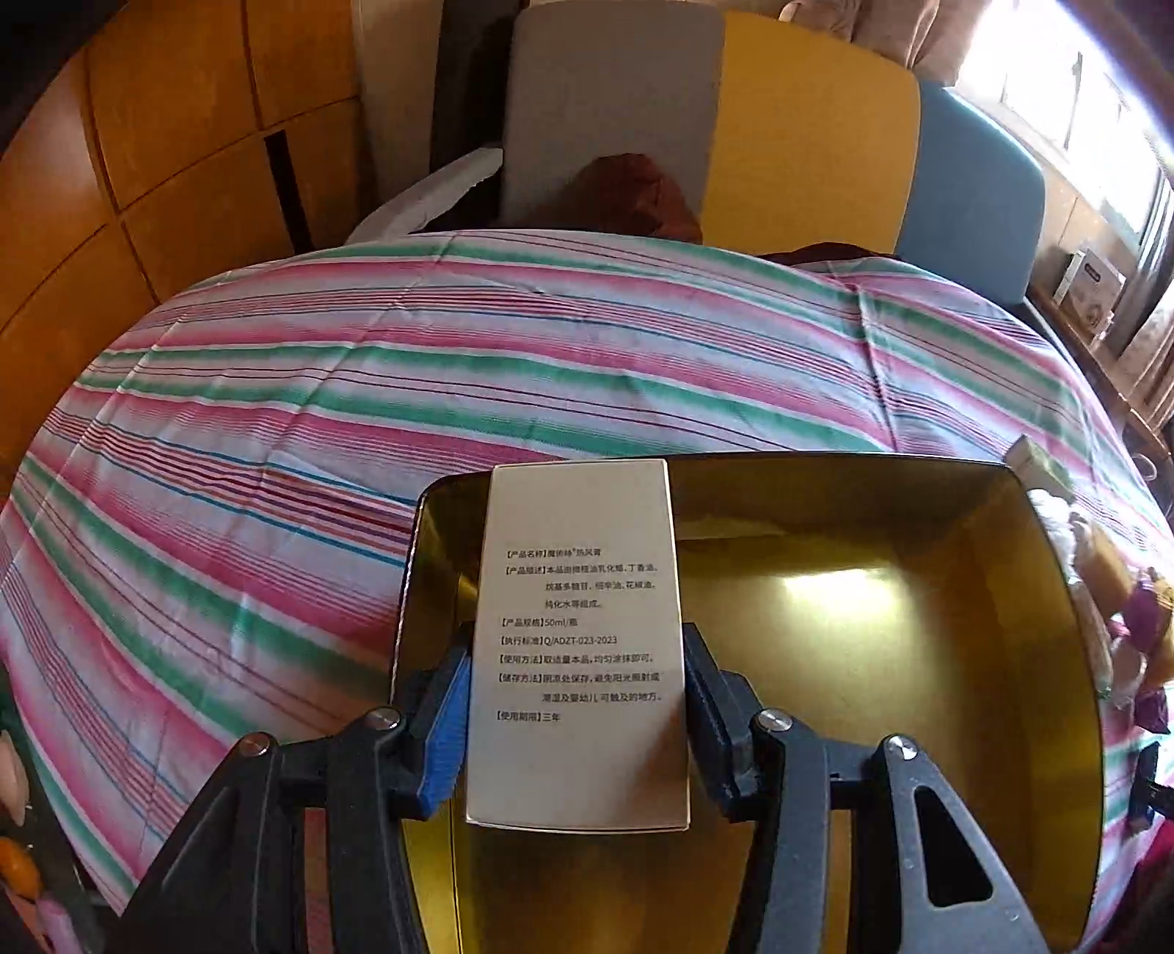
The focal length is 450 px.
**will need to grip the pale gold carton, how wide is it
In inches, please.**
1.9 in

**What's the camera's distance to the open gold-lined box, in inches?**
6.4 in

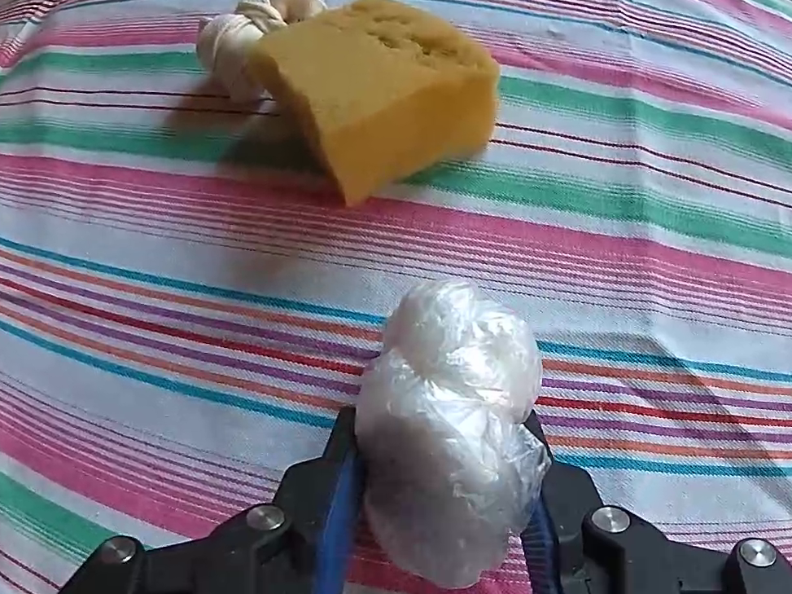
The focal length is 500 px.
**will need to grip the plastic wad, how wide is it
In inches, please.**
1.4 in

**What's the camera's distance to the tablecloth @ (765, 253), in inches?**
5.8 in

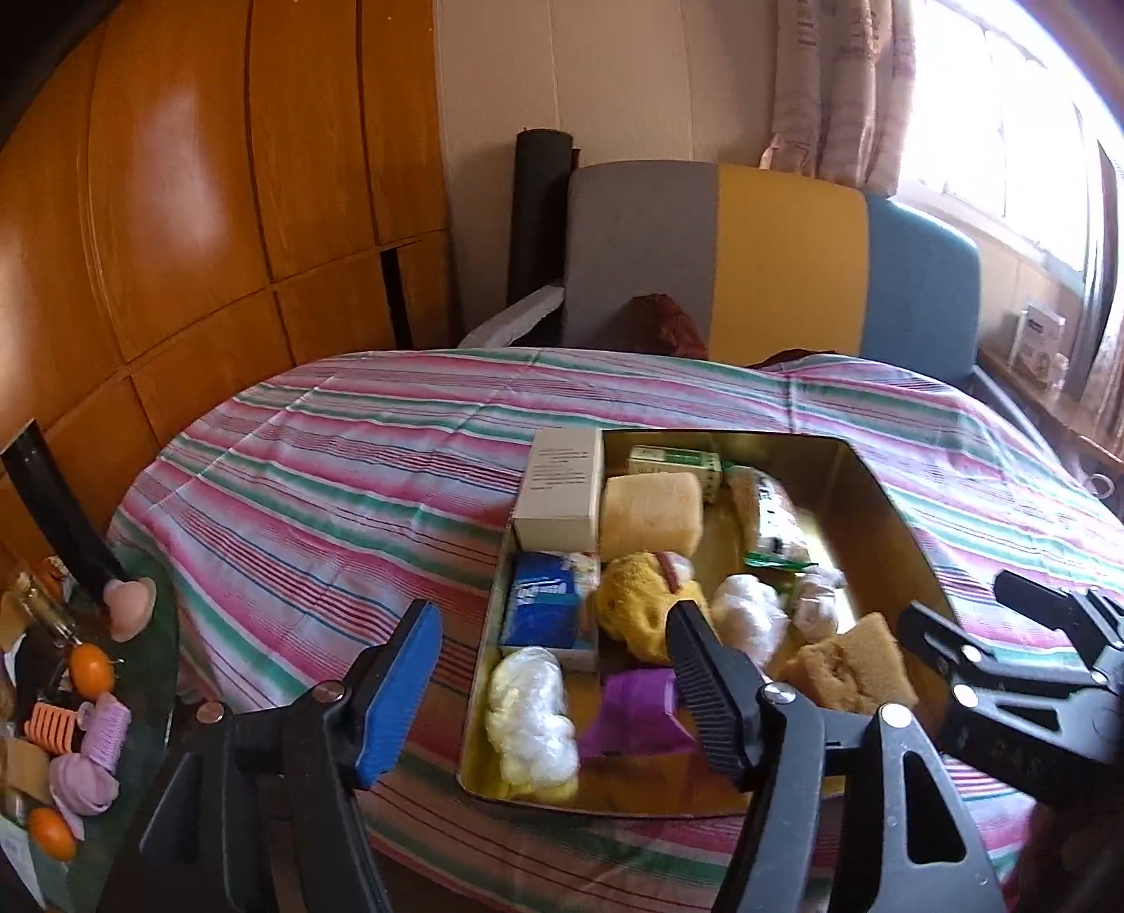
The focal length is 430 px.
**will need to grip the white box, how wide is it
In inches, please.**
2.1 in

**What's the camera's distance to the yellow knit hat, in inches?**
8.2 in

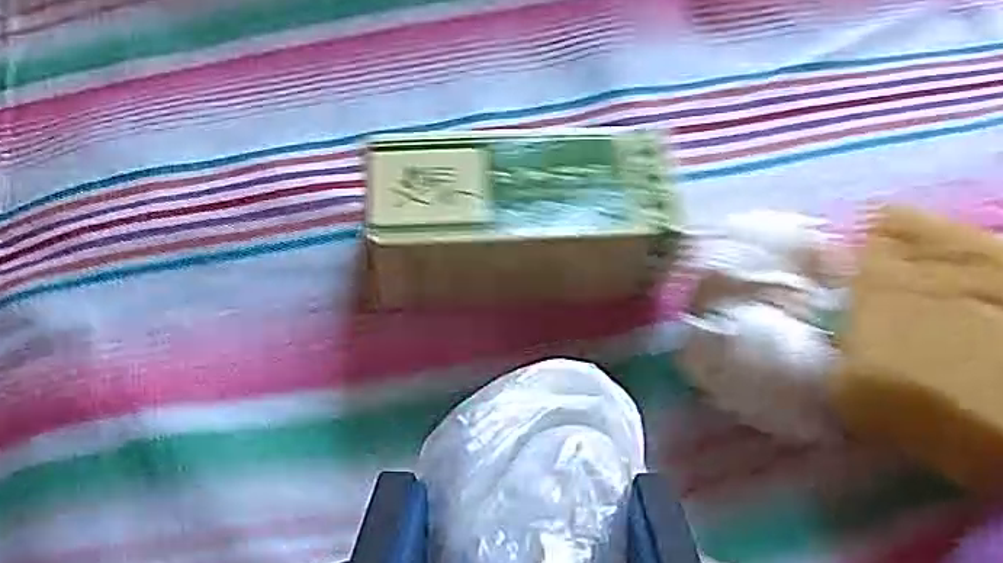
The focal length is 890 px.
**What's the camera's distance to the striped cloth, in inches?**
9.1 in

